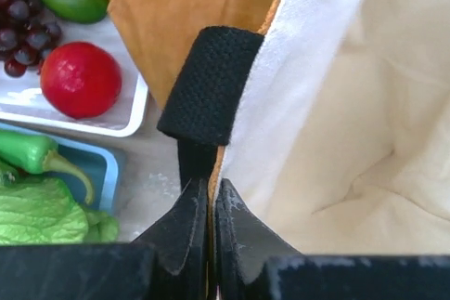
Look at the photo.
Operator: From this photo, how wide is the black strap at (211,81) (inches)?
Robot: 0.8 in
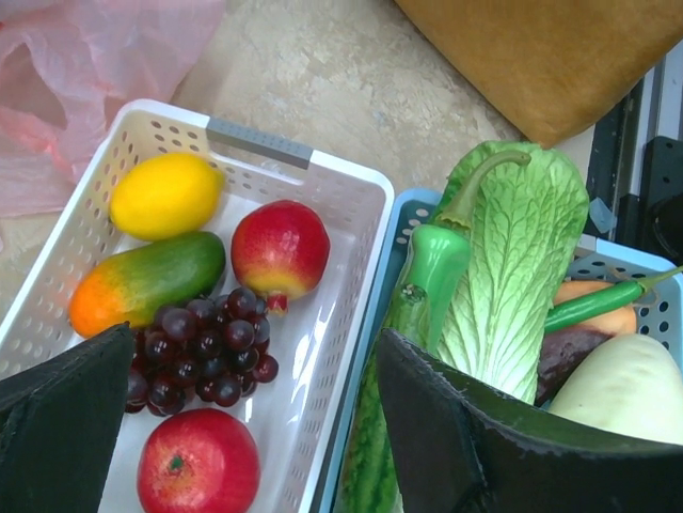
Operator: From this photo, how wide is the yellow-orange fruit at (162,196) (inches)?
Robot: 2.4 in
